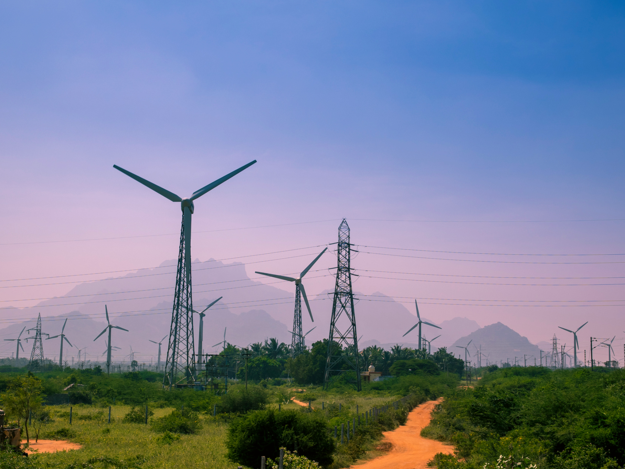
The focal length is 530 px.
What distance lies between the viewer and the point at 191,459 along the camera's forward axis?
26852 millimetres

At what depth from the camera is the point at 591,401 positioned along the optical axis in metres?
28.8

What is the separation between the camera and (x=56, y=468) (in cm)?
2242

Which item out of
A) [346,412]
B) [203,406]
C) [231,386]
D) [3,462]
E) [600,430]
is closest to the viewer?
[3,462]

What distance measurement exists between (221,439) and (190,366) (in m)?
37.7

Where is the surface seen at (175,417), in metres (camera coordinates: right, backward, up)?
(-10.17, -40.27, -13.59)

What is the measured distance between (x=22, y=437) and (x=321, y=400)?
33.1m

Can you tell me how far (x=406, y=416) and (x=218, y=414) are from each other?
1826cm

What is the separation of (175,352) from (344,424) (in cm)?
3932

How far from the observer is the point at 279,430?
83.1 ft

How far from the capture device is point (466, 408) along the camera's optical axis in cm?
3716

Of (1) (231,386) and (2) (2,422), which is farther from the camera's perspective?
(1) (231,386)

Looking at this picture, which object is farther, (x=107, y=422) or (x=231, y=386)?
(x=231, y=386)

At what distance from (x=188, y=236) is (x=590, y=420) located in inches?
2083

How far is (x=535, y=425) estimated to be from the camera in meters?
30.2

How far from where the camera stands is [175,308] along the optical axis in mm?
66357

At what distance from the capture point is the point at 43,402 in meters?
61.3

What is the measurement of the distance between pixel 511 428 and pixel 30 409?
1326 inches

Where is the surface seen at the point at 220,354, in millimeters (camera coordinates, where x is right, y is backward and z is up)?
(-13185, -77566, -17218)

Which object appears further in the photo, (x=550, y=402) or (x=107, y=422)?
(x=107, y=422)

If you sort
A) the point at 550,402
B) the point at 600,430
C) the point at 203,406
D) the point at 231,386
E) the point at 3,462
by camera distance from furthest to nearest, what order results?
the point at 231,386 → the point at 203,406 → the point at 550,402 → the point at 600,430 → the point at 3,462

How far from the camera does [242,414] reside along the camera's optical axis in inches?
1675

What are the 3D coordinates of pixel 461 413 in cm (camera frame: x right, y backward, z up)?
(1109, -3950, -1332)
